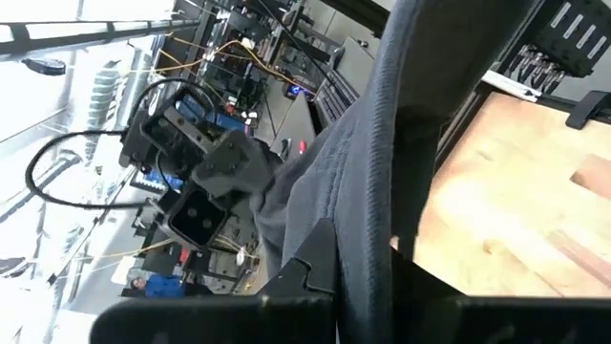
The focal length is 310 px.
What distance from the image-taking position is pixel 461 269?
23.01 inches

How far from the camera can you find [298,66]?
3.892 metres

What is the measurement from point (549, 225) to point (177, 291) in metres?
4.414

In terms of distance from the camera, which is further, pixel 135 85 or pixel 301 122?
pixel 135 85

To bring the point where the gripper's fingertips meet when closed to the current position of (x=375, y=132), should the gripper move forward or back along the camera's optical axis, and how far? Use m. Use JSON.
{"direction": "back", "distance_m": 0.038}

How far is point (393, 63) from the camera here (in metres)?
0.073

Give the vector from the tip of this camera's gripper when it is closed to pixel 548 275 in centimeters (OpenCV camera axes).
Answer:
(34.5, 12.9, 34.2)

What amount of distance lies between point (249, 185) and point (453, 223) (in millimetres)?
512

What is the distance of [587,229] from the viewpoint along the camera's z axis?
0.428m

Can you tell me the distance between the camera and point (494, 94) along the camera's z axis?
655 mm

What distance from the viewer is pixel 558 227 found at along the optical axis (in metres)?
0.461

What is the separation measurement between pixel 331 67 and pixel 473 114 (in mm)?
896

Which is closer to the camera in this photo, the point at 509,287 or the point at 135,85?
the point at 509,287

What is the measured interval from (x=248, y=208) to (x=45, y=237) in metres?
5.562

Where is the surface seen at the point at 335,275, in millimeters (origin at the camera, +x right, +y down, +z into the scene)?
(6, 22, 68)

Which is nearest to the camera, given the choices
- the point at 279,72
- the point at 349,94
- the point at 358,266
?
the point at 358,266

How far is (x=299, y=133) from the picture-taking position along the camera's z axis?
1346 mm

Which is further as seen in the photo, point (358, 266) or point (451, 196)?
point (451, 196)

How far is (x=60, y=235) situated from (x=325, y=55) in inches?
177.70

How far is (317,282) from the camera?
6.3 centimetres

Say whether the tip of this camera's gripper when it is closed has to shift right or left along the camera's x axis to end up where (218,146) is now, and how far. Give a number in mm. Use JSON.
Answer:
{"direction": "left", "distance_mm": 91}

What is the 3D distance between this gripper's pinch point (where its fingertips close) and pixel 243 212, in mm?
219

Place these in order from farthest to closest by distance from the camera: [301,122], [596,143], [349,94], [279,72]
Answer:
[279,72], [301,122], [349,94], [596,143]

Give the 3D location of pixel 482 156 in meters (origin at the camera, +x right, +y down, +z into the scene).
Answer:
(0.358, -0.039, 0.630)

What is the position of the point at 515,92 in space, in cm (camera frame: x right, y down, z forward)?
(39.2, -15.7, 58.0)

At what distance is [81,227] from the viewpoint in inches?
178.10

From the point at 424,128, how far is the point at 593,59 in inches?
30.39
